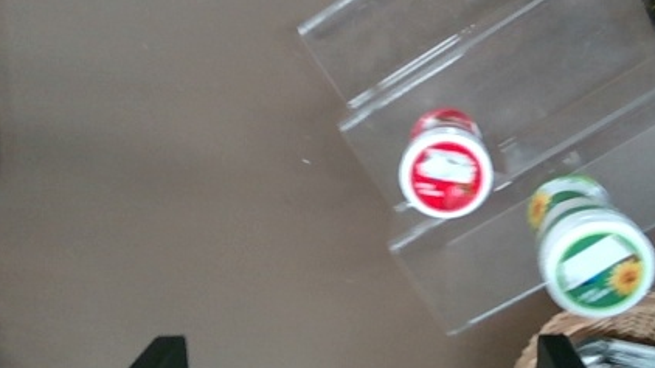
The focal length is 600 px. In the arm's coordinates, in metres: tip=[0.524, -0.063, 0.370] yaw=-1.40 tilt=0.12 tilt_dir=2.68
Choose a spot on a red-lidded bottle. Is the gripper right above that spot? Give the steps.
Red-lidded bottle: at (446, 174)
Where the gripper would land: (413, 143)
Offset right in the image ≈ 0.020 m
Offset up in the image ≈ -0.019 m
Image right, in the arm's axes = (cos(yaw), sin(yaw)) = (cos(-1.40), sin(-1.40)) = (0.170, -0.985)
Image up, in the arm's axes = (-sin(yaw), cos(yaw)) = (0.985, 0.170)
Move = offset right * image right + offset up * image up = 0.020 * (0.170, -0.985) + (-0.019) * (0.985, 0.170) = (-0.015, -0.023) m
New position = tip + move = (0.524, -0.063) + (-0.015, -0.023) = (0.509, -0.086) m
Length of the move = sqrt((-0.015)^2 + (-0.023)^2) = 0.027 m
Lined up (within 0.02 m)? 0.027 >= 0.02, so no
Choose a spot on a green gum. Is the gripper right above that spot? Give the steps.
Green gum: at (595, 258)
Where the gripper would land: (413, 143)
Offset right in the image ≈ 0.096 m
Offset up in the image ≈ -0.045 m
Image right, in the arm's axes = (cos(yaw), sin(yaw)) = (cos(-1.40), sin(-1.40)) = (0.170, -0.985)
Image up, in the arm's axes = (-sin(yaw), cos(yaw)) = (0.985, 0.170)
Move = offset right * image right + offset up * image up = 0.096 * (0.170, -0.985) + (-0.045) * (0.985, 0.170) = (-0.028, -0.102) m
New position = tip + move = (0.524, -0.063) + (-0.028, -0.102) = (0.496, -0.165) m
Length of the move = sqrt((-0.028)^2 + (-0.102)^2) = 0.106 m
Lined up (within 0.02 m)? 0.106 >= 0.02, so no
